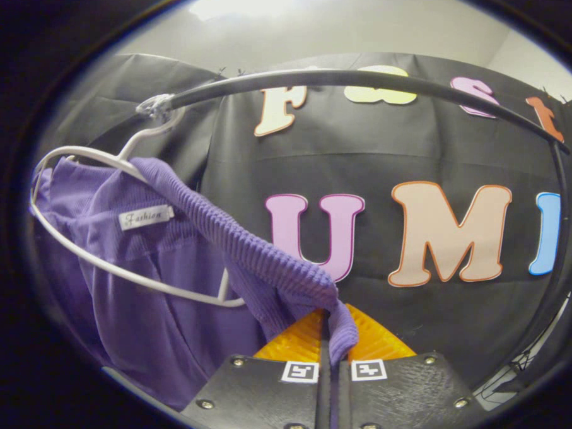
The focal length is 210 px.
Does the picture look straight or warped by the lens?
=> Warped, with fisheye distortion and dark corners
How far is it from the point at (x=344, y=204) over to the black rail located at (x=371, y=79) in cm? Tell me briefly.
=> Estimated: 40.9 cm.
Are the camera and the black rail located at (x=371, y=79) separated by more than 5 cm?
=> yep
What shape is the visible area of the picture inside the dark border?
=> Roughly oval, like a fisheye view
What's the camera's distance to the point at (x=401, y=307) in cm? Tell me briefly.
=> Somewhere near 38.9 cm.
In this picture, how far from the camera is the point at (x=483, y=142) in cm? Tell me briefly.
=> Around 32.2 cm.
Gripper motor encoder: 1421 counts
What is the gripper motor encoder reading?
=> 1421 counts
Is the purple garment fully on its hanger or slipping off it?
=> It is partly off the hanger, with its ribbed edge pulled towards the gripper.
